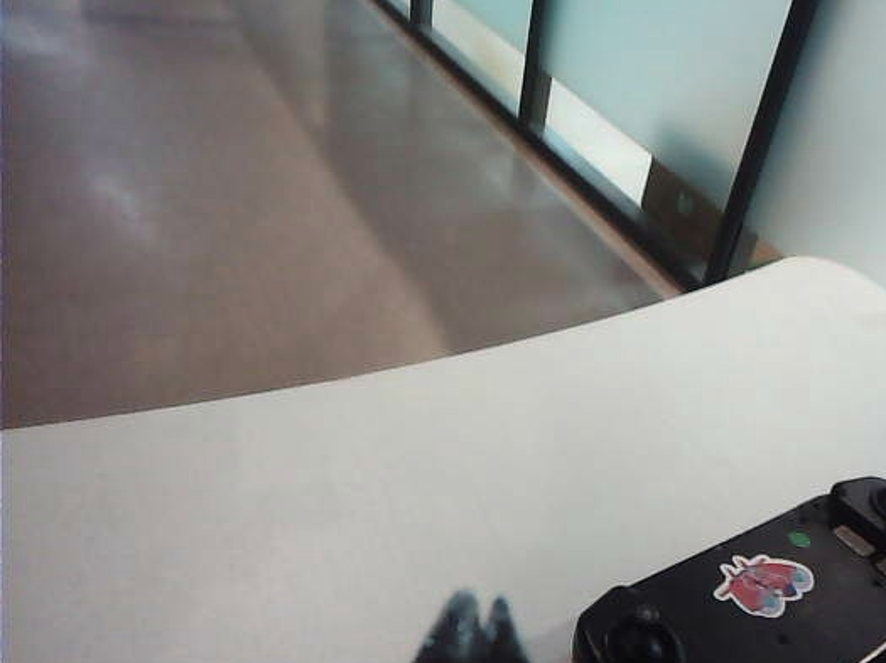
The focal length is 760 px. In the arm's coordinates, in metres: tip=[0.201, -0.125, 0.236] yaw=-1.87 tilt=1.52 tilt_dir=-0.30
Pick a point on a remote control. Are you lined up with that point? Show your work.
Remote control: at (810, 608)
Going straight down, the gripper lands: below the picture
Offset right in the picture ~ 0.143 m
Offset up in the picture ~ 0.163 m
Picture right, in the arm's axes = (cos(yaw), sin(yaw)) = (cos(-1.87), sin(-1.87)) = (-0.295, -0.956)
Picture up, in the arm's axes = (-sin(yaw), cos(yaw)) = (0.956, -0.295)
Move = offset right * picture right + offset up * picture up = 0.143 * (-0.295, -0.956) + 0.163 * (0.956, -0.295) = (0.114, -0.185) m
Goal = tip + move = (0.201, -0.125) + (0.114, -0.185) = (0.315, -0.310) m
Distance to move = sqrt(0.114**2 + (-0.185)**2) = 0.217 m
Lined up (within 0.02 m)? 0.217 >= 0.02, so no
